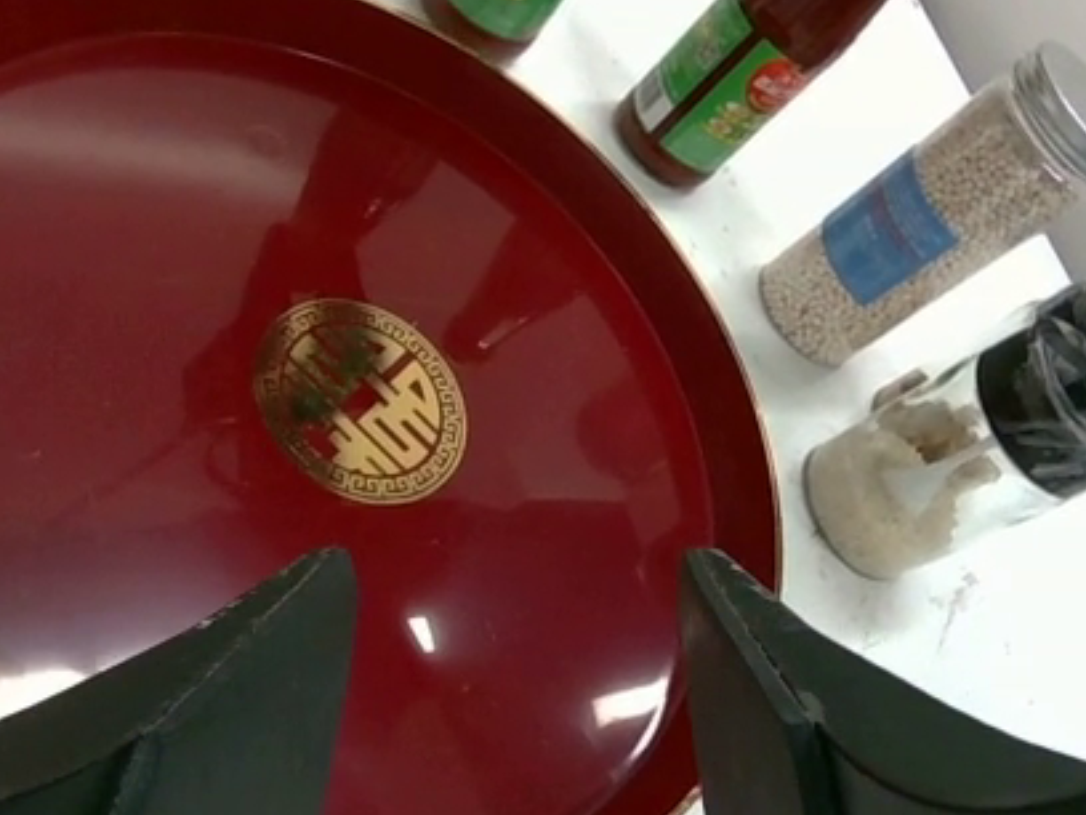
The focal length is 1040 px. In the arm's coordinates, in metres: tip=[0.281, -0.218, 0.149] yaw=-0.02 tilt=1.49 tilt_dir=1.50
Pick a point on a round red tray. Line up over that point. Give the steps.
Round red tray: pixel (171, 275)
Where the gripper would land: (204, 795)
Gap right in the picture: about -0.039 m
Gap up in the picture: about 0.140 m
Picture right, in the arm's axes = (cos(yaw), sin(yaw)) = (cos(-0.02), sin(-0.02)) = (1.000, -0.020)
Picture up, in the arm's axes = (-sin(yaw), cos(yaw)) = (0.020, 1.000)
Move = gap right * picture right + gap up * picture up = -0.039 * (1.000, -0.020) + 0.140 * (0.020, 1.000) = (-0.036, 0.141) m
Goal = tip + move = (0.281, -0.218) + (-0.036, 0.141) = (0.245, -0.077) m
Distance to move = sqrt((-0.036)^2 + 0.141^2) = 0.146 m
Already lined up (within 0.02 m)? 0.146 >= 0.02, so no
